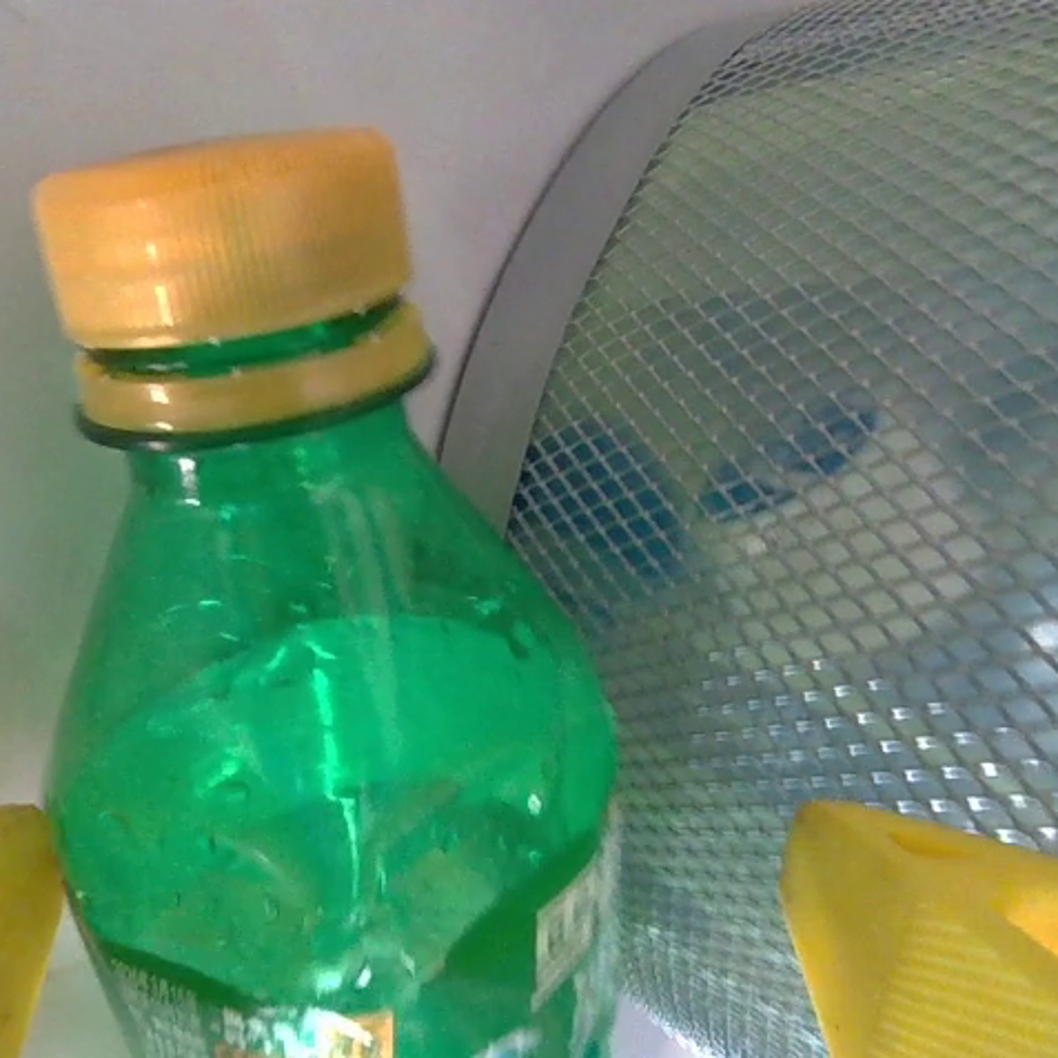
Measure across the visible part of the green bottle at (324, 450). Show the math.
Physical span ≈ 7.0 cm
Endpoints: (317, 129), (337, 1009)
Span in the image = √((337 - 317)² + (1009 - 129)²) = 880 px
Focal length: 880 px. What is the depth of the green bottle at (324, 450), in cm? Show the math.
Depth = focal length · physical span / span in the image = 880 · 7.0 / 880 = 7.0 cm
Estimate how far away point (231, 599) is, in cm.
7.2
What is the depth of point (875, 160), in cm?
11.1
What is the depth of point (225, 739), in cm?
7.1
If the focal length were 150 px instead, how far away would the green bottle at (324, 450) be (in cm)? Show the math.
Depth = focal length · physical span / span in the image = 150 · 7.0 / 880 = 1.2 cm
